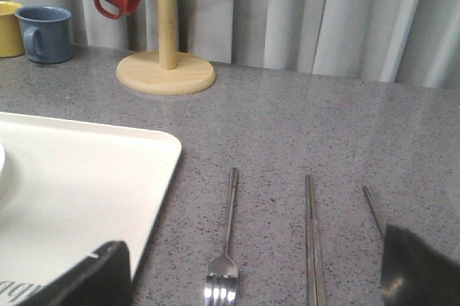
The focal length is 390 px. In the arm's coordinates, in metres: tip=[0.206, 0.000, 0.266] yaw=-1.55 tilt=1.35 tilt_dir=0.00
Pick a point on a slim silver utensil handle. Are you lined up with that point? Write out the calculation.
Slim silver utensil handle: pixel (374, 204)
Going straight down, the gripper lands: below the picture
Offset right in the picture ≈ 0.130 m
Offset up in the picture ≈ 0.231 m
Picture right, in the arm's axes = (cos(yaw), sin(yaw)) = (cos(-1.55), sin(-1.55)) = (0.021, -1.000)
Picture up, in the arm's axes = (-sin(yaw), cos(yaw)) = (1.000, 0.021)
Move = offset right * picture right + offset up * picture up = 0.130 * (0.021, -1.000) + 0.231 * (1.000, 0.021) = (0.234, -0.125) m
Goal = tip + move = (0.206, 0.000) + (0.234, -0.125) = (0.440, -0.125) m
Distance to move = sqrt(0.234^2 + (-0.125)^2) = 0.265 m
Lined up (within 0.02 m)? 0.265 >= 0.02, so no
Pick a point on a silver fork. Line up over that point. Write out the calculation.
Silver fork: pixel (220, 291)
Going straight down, the gripper lands: below the picture
Offset right in the picture ≈ -0.020 m
Offset up in the picture ≈ 0.114 m
Picture right, in the arm's axes = (cos(yaw), sin(yaw)) = (cos(-1.55), sin(-1.55)) = (0.021, -1.000)
Picture up, in the arm's axes = (-sin(yaw), cos(yaw)) = (1.000, 0.021)
Move = offset right * picture right + offset up * picture up = -0.020 * (0.021, -1.000) + 0.114 * (1.000, 0.021) = (0.114, 0.022) m
Goal = tip + move = (0.206, 0.000) + (0.114, 0.022) = (0.320, 0.022) m
Distance to move = sqrt(0.114^2 + 0.022^2) = 0.116 m
Lined up to begin with (within 0.02 m)? 0.116 >= 0.02, so no
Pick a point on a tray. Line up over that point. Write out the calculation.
Tray: pixel (83, 184)
Going straight down, the gripper lands: below the picture
Offset right in the picture ≈ -0.158 m
Offset up in the picture ≈ 0.224 m
Picture right, in the arm's axes = (cos(yaw), sin(yaw)) = (cos(-1.55), sin(-1.55)) = (0.021, -1.000)
Picture up, in the arm's axes = (-sin(yaw), cos(yaw)) = (1.000, 0.021)
Move = offset right * picture right + offset up * picture up = -0.158 * (0.021, -1.000) + 0.224 * (1.000, 0.021) = (0.221, 0.163) m
Goal = tip + move = (0.206, 0.000) + (0.221, 0.163) = (0.427, 0.163) m
Distance to move = sqrt(0.221^2 + 0.163^2) = 0.275 m
Lined up to begin with (within 0.02 m)? 0.275 >= 0.02, so no
